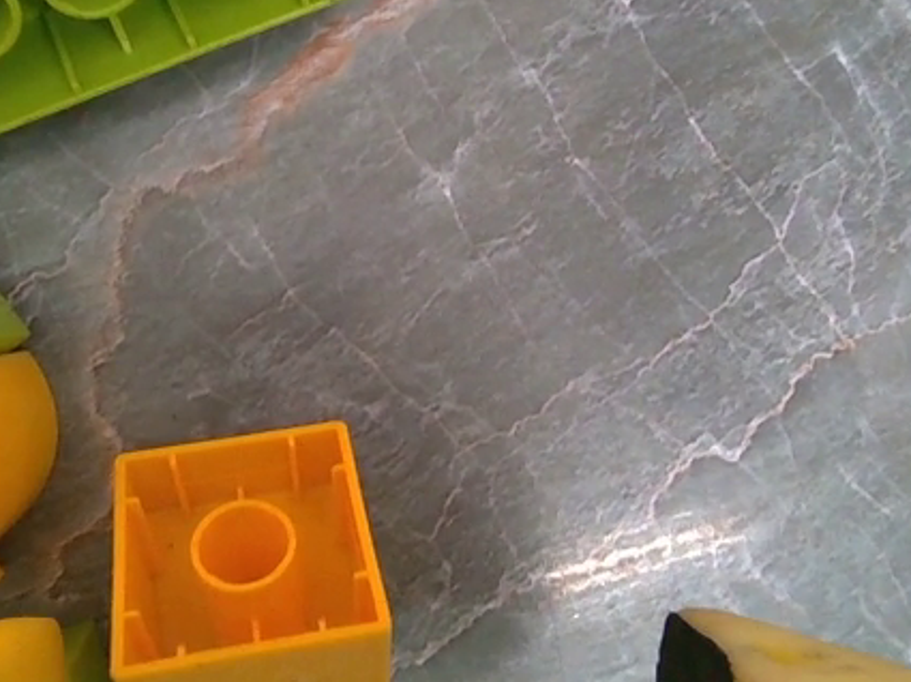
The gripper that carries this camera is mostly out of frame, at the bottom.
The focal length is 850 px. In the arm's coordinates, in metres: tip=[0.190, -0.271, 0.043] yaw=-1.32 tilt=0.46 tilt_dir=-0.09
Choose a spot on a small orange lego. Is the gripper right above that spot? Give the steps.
Small orange lego: at (249, 590)
Going straight down, the gripper lands at: (352, 648)
Gap right in the image ≈ -0.012 m
Gap up in the image ≈ 0.006 m
Image right, in the arm's axes = (cos(yaw), sin(yaw)) = (cos(-1.32), sin(-1.32)) = (0.248, -0.969)
Image up, in the arm's axes = (-sin(yaw), cos(yaw)) = (0.969, 0.248)
Move = gap right × image right + gap up × image up = -0.012 × (0.248, -0.969) + 0.006 × (0.969, 0.248) = (0.003, 0.013) m
Target = tip + move = (0.190, -0.271) + (0.003, 0.013) = (0.193, -0.258) m
Distance to move = √(0.003² + 0.013²) = 0.013 m
Lined up (within 0.02 m)? 0.013 < 0.02, so yes
